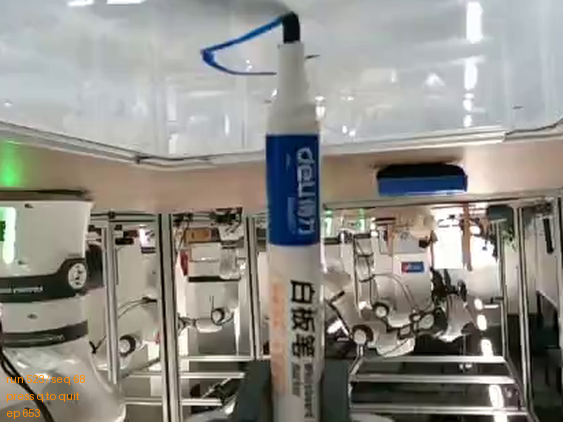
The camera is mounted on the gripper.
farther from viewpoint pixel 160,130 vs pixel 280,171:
Pixel 160,130
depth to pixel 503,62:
19.1 cm
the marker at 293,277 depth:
13.3 cm
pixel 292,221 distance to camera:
13.0 cm
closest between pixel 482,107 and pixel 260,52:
Pixel 260,52
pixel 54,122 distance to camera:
26.2 cm
